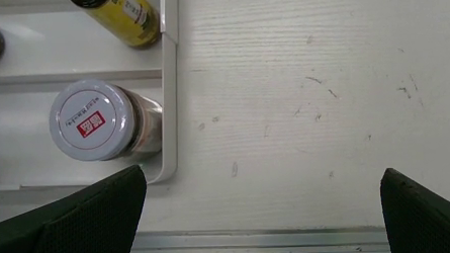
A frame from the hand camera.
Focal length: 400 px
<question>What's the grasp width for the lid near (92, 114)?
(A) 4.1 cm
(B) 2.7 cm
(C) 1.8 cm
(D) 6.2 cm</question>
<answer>(D)</answer>
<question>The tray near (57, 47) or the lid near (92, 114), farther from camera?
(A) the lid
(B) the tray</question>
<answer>(B)</answer>
